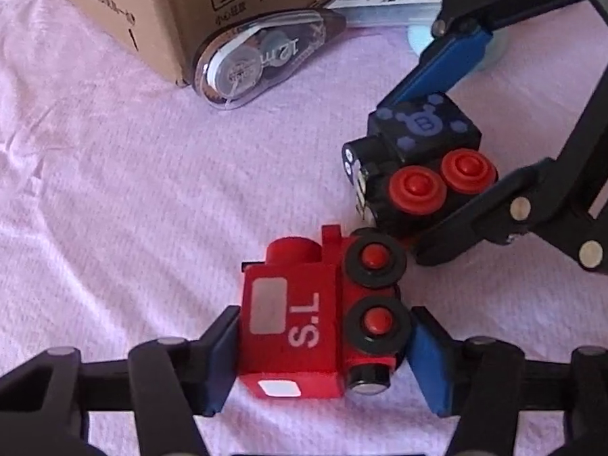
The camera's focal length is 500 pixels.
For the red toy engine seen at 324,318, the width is 4.8 cm.
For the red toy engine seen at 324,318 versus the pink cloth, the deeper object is the pink cloth.
